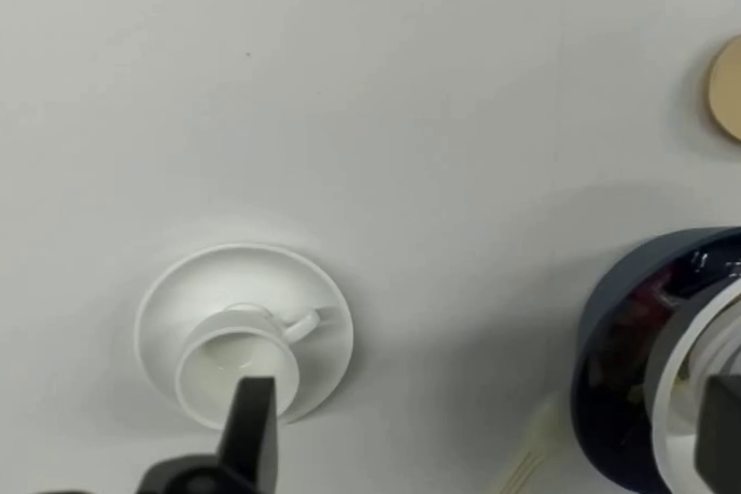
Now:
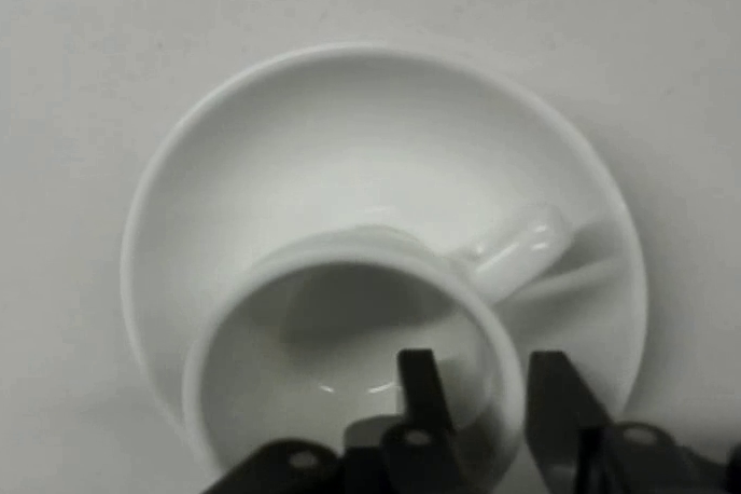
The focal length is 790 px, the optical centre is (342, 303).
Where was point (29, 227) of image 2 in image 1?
[80, 298]
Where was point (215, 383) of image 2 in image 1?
[182, 368]
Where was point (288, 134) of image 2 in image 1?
[217, 264]
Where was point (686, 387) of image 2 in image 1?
[375, 356]
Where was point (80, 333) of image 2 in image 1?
[102, 345]
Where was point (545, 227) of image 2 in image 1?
[322, 301]
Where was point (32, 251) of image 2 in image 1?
[80, 309]
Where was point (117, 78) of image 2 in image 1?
[136, 237]
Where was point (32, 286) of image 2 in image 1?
[78, 325]
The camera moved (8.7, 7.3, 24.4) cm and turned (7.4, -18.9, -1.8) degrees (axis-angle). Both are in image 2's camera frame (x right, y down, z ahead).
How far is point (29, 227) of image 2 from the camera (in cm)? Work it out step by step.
Match in image 1: (80, 298)
Lens distortion: small
Corrected for the turn = (80, 298) rotated by (-7.4, 18.9, 1.8) degrees = (348, 395)
Parallax in x = 348 - 29 = 319 px
Pixels from centre = 348 - 342 = 6 px
Depth = (focal length * move right - pixels from centre * move ahead) / parallax = (790 * 8.7 - 6 * 24.4) / 319 = (6873 - 146.4) / 319 = 6726.6 / 319 = 21.1 cm
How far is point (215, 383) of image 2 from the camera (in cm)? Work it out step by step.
Match in image 1: (182, 368)
Lens distortion: small
Corrected for the turn = (182, 368) rotated by (-7.4, 18.9, 1.8) degrees = (441, 471)
Parallax in x = 441 - 215 = 226 px
Pixels from centre = 441 - 342 = 99 px
Depth = (focal length * move right - pixels from centre * move ahead) / parallax = (790 * 8.7 - 99 * 24.4) / 226 = (6873 - 2415.6) / 226 = 4457.4 / 226 = 19.7 cm
